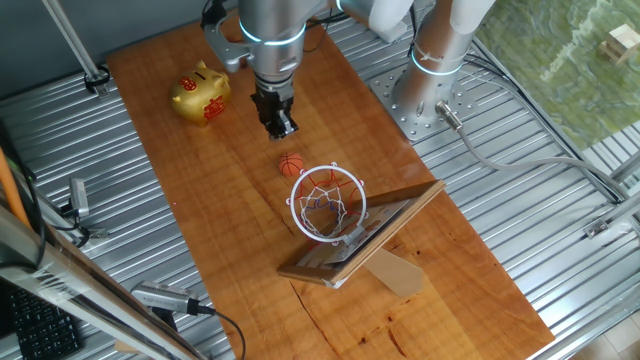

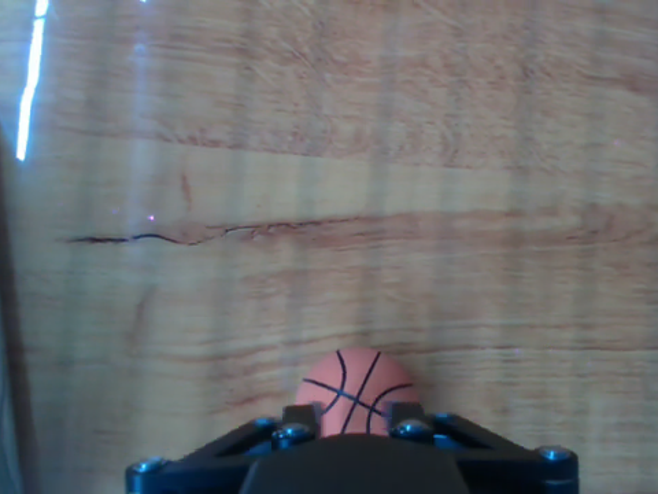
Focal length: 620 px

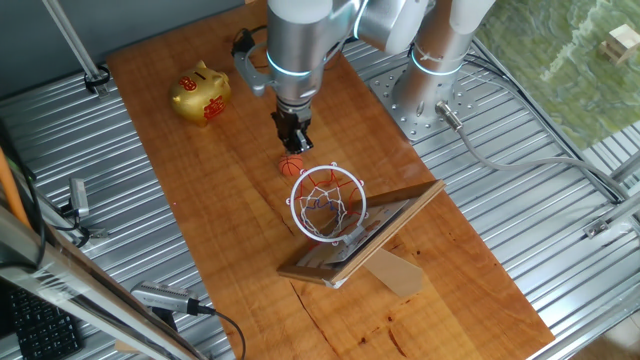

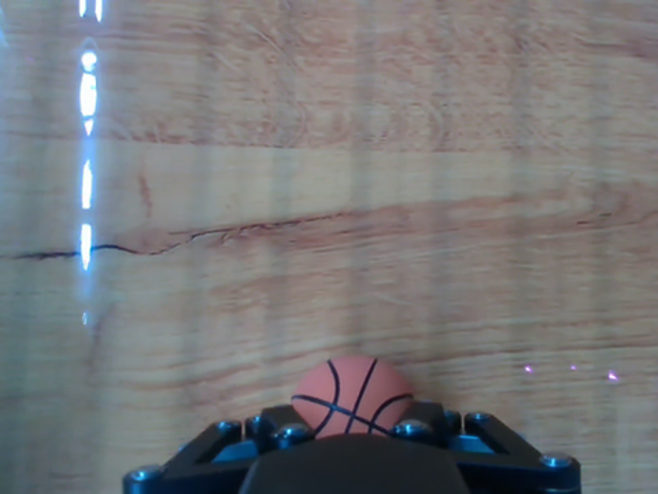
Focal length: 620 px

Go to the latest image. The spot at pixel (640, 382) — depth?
29.6 cm.
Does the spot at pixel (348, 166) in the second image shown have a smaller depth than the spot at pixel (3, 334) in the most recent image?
No.
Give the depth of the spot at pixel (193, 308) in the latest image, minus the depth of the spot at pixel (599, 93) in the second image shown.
-4.7 cm.
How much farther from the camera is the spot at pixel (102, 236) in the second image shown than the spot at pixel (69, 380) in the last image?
4.7 cm.
